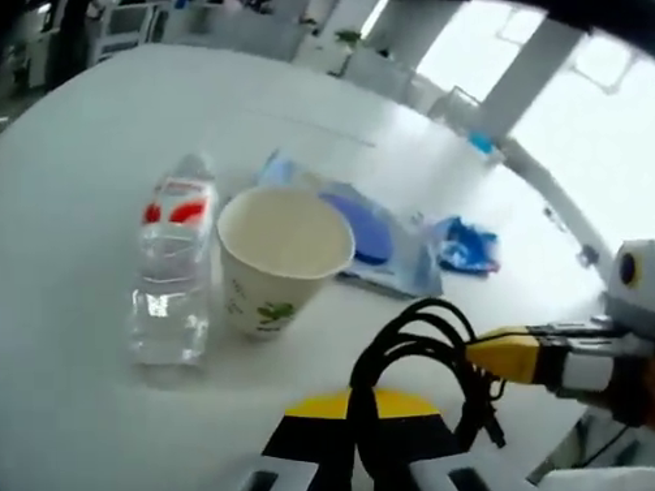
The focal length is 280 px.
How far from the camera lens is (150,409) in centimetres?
11.5

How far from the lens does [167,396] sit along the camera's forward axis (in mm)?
125

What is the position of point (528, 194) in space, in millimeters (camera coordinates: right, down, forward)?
(961, -274, 1077)

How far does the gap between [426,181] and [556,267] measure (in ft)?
1.565

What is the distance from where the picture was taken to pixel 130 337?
0.449 ft

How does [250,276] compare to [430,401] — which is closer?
[250,276]

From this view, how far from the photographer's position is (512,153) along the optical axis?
2.111 metres

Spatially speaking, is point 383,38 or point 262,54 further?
point 383,38

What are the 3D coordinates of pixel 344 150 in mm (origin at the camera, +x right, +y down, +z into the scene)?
(26, -157, 438)

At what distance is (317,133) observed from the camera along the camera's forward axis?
0.446 m

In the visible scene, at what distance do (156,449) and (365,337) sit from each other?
172 millimetres

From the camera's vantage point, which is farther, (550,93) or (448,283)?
(550,93)

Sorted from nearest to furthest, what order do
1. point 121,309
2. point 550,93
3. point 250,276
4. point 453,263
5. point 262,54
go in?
1. point 250,276
2. point 121,309
3. point 453,263
4. point 262,54
5. point 550,93

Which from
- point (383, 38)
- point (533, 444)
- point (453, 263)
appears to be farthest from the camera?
point (383, 38)

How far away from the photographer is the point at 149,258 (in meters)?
0.137

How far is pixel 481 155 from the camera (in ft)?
3.494

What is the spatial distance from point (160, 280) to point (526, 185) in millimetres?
1746

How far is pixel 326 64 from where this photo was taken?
2776 mm

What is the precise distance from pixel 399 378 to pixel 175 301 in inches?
6.62

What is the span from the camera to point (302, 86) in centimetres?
64.7

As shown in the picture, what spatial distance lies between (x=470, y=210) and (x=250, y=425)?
0.527 meters

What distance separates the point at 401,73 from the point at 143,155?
162.9 cm

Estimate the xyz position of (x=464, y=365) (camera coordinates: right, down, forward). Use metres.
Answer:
(0.087, 0.076, 0.150)
